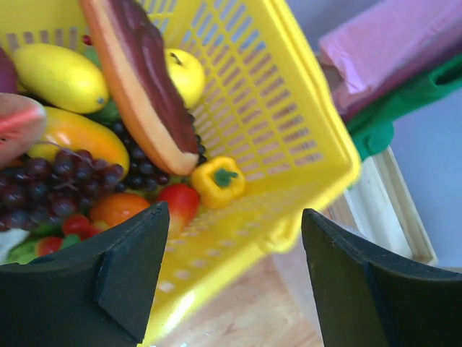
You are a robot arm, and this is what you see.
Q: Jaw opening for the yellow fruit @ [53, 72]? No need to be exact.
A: around 55 mm
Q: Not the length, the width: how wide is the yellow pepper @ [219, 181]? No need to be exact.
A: around 67 mm
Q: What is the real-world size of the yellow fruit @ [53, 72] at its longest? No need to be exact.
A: around 97 mm
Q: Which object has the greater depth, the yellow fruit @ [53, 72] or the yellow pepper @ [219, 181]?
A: the yellow pepper
